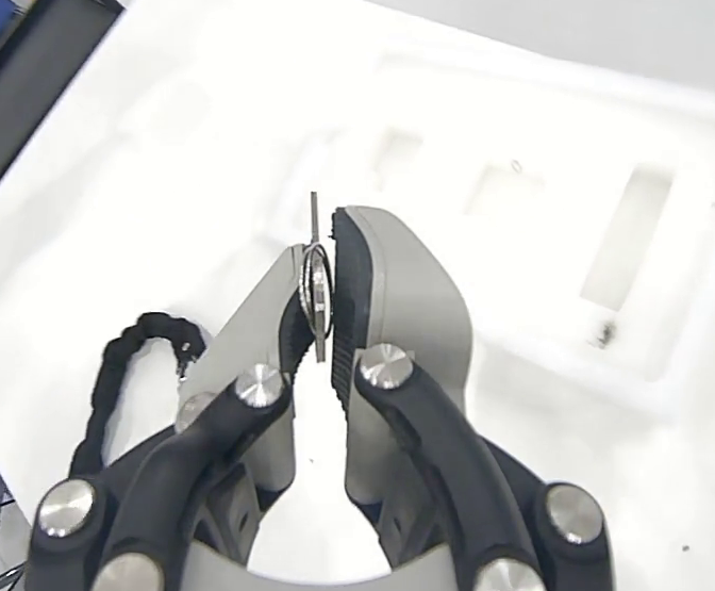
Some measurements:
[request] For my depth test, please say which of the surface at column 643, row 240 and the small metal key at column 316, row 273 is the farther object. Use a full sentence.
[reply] Comparing the surface at column 643, row 240 with the small metal key at column 316, row 273, the object at greater depth is the surface at column 643, row 240.
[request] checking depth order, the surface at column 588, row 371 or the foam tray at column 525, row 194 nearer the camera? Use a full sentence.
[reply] Of the surface at column 588, row 371 and the foam tray at column 525, row 194, the lower depth value goes to the surface at column 588, row 371.
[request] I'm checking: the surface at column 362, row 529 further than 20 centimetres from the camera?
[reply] Yes
